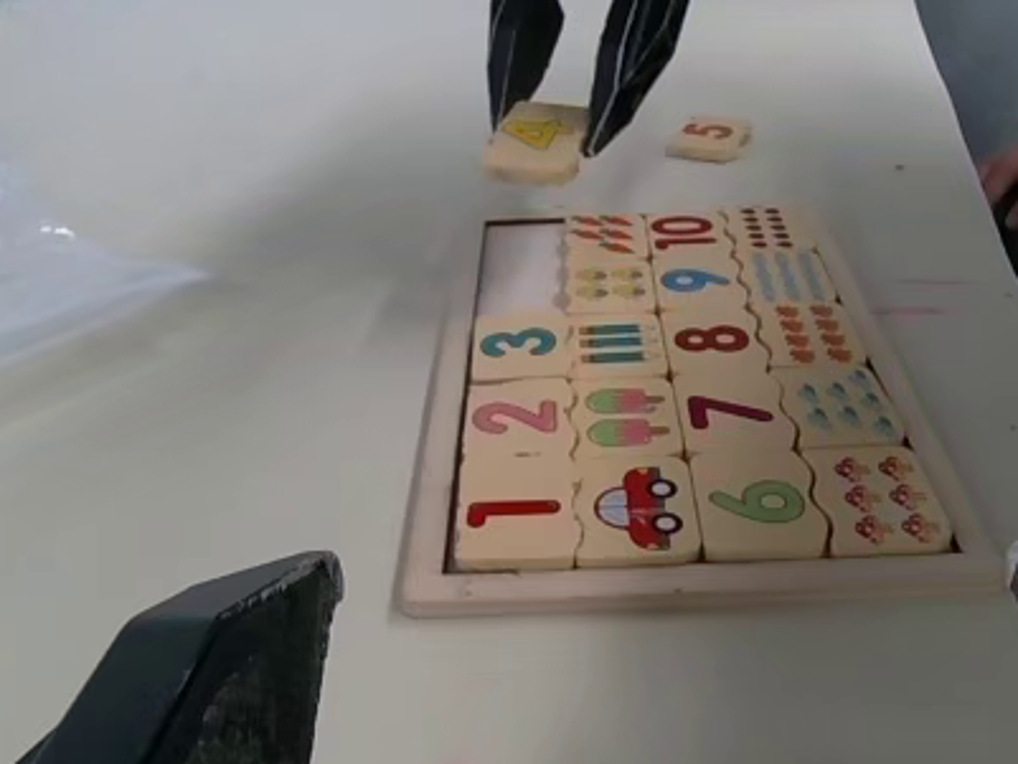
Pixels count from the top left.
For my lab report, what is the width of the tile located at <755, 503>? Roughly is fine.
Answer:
3 centimetres
